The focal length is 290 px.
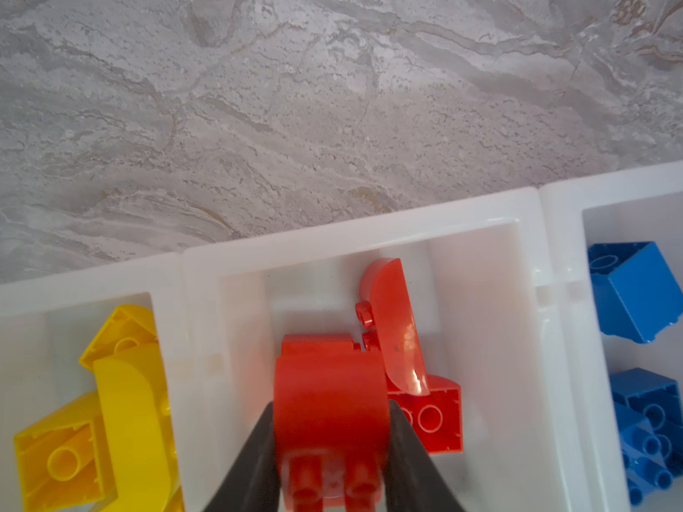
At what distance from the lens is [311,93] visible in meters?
0.17

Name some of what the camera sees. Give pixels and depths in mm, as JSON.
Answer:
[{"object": "red rounded brick", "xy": [329, 389], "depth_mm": 81}]

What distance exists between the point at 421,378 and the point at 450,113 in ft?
0.48

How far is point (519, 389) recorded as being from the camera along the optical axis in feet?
0.35

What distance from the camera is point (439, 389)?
151mm

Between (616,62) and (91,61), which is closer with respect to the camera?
(91,61)

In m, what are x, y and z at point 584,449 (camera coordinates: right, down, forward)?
(0.080, 0.060, 0.098)

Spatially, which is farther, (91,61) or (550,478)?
(91,61)

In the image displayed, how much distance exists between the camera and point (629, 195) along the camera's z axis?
0.323 feet

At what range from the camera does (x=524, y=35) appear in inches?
7.21

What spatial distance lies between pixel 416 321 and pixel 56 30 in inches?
10.34

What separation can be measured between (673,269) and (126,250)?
299 mm

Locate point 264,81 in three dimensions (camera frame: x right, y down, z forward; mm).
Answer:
(-46, -97, 169)

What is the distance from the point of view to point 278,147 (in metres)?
0.17

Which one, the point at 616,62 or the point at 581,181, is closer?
the point at 581,181

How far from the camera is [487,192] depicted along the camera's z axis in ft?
0.59

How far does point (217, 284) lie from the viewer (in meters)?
0.09
